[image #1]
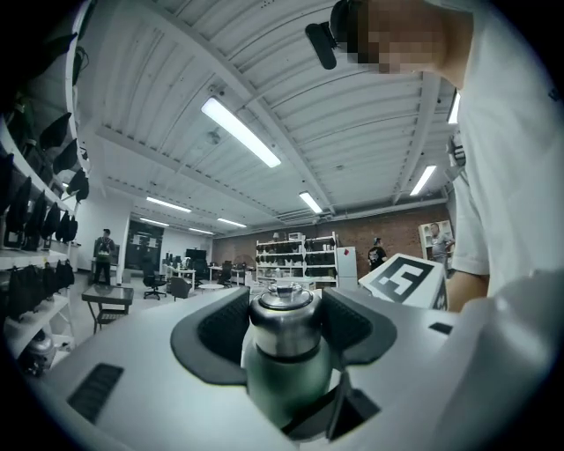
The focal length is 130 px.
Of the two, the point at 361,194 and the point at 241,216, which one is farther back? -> the point at 241,216
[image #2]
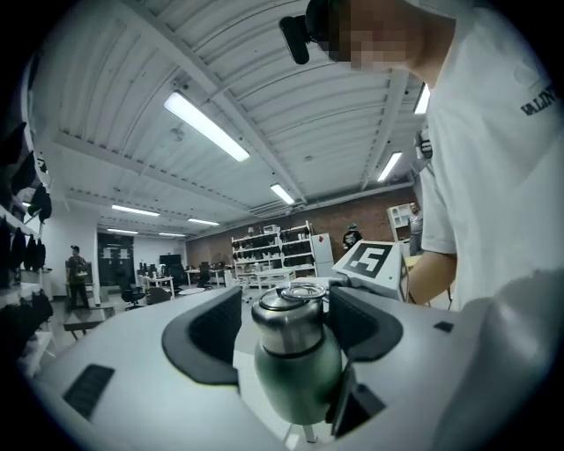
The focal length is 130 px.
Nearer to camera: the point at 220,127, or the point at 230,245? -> the point at 220,127
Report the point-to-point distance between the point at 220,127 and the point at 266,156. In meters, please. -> 1.00 m
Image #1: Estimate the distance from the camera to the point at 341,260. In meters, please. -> 3.80 m
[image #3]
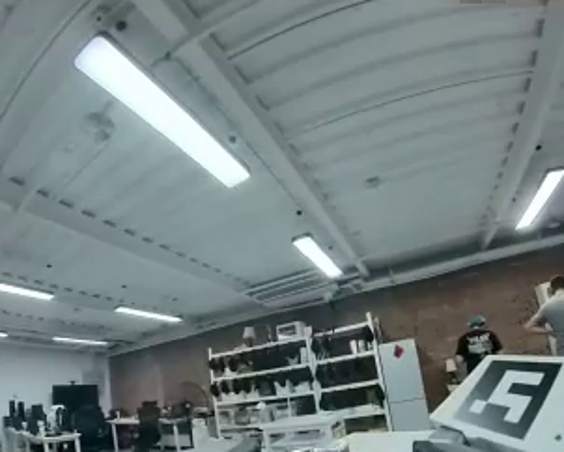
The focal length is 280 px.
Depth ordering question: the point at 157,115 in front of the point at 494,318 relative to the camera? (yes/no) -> yes
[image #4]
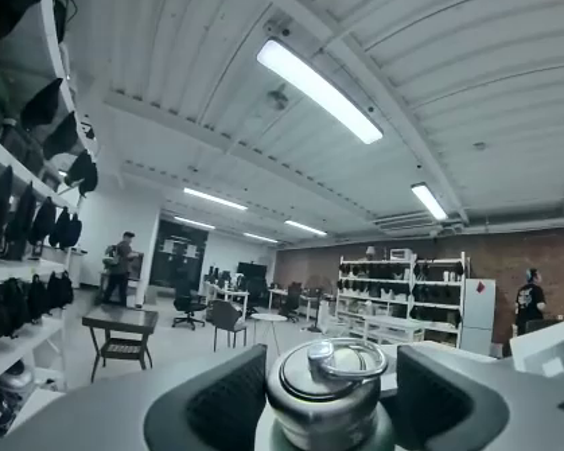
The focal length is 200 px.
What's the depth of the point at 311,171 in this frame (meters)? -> 3.16 m
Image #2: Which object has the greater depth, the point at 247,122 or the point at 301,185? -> the point at 301,185
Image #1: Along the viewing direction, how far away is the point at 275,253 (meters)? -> 4.64 m
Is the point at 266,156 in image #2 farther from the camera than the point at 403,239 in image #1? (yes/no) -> no
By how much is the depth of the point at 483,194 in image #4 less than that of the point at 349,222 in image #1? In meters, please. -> 1.87 m
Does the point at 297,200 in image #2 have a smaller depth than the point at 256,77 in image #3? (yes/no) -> no
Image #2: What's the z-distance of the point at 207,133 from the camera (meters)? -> 1.15 m
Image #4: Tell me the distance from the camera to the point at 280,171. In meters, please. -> 3.14 m
